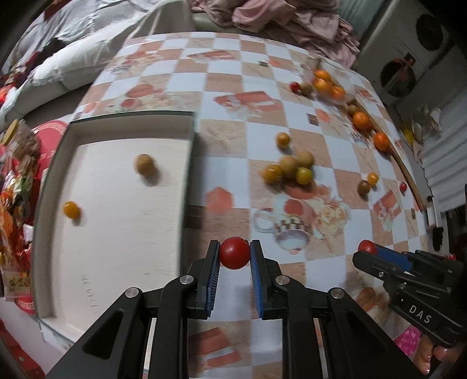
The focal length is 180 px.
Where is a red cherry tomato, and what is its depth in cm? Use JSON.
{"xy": [234, 250], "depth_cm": 11.1}
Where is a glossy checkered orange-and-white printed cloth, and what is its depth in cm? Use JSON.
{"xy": [234, 79], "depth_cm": 27.2}
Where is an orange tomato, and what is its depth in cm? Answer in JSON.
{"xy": [380, 140], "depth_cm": 26.1}
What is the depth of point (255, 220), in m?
0.198
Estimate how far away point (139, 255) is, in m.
0.163
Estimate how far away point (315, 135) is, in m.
0.255
